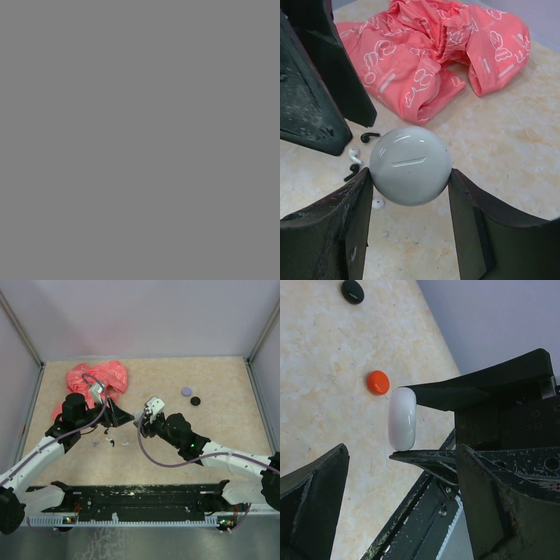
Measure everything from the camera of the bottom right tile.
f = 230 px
required jaw opening for the red disc @ x=378, y=382 (mm) = 47
distance camera to the red disc @ x=378, y=382 (mm) = 439
